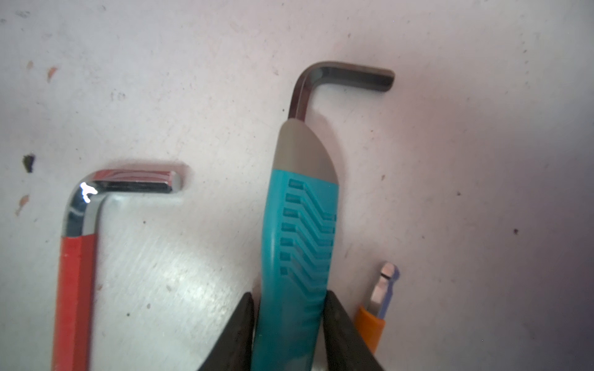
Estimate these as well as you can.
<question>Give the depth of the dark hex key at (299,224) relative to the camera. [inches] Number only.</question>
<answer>3</answer>
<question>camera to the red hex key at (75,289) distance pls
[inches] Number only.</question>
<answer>4</answer>
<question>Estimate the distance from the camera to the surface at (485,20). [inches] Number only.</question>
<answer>4</answer>
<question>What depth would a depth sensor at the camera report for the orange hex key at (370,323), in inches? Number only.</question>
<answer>4</answer>
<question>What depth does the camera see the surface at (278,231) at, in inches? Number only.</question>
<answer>3</answer>
